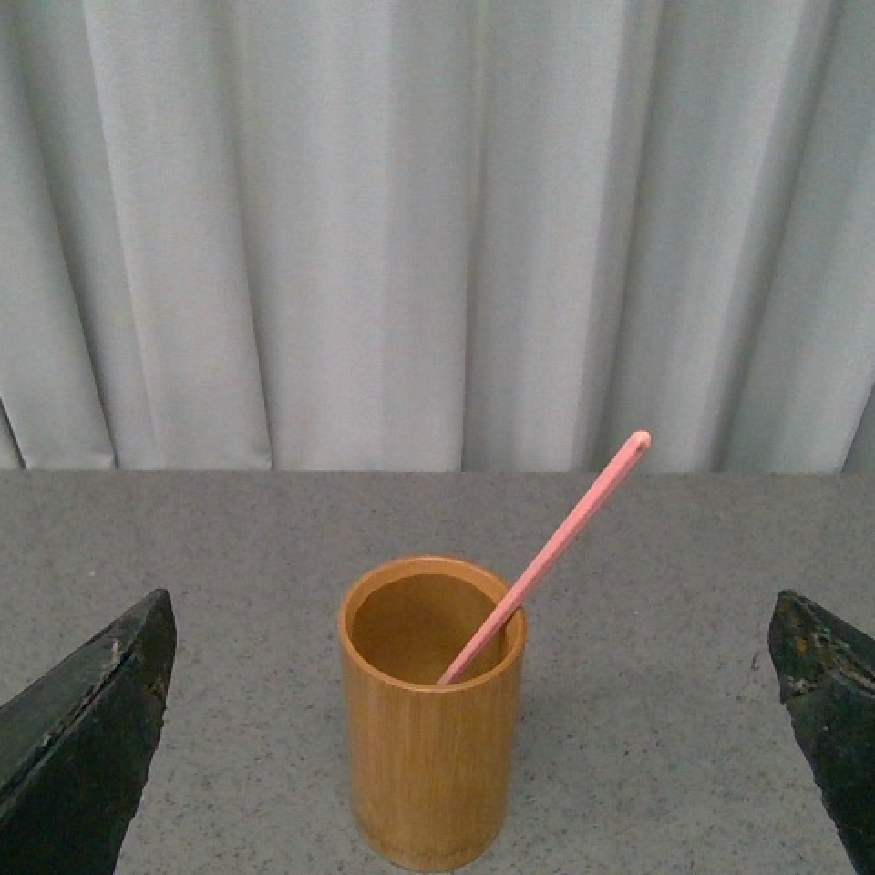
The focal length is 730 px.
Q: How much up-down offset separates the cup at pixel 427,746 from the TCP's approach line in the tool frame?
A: You need 0.181 metres down.
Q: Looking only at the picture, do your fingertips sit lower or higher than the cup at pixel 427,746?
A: In the picture, the fingertips appear higher than the cup at pixel 427,746.
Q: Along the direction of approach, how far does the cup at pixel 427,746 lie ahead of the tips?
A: It's 0.117 metres.
